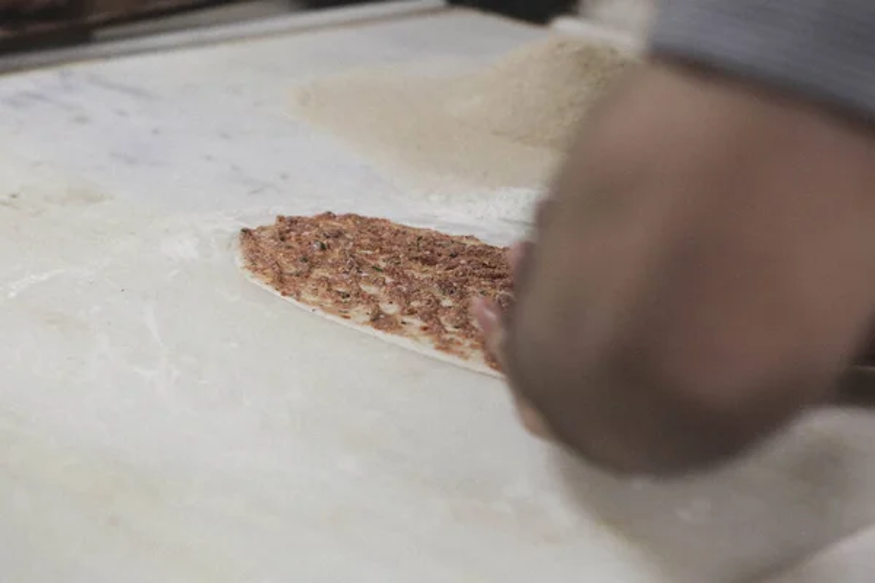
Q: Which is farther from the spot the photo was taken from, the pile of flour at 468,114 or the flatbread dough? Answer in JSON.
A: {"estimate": "pile of flour"}
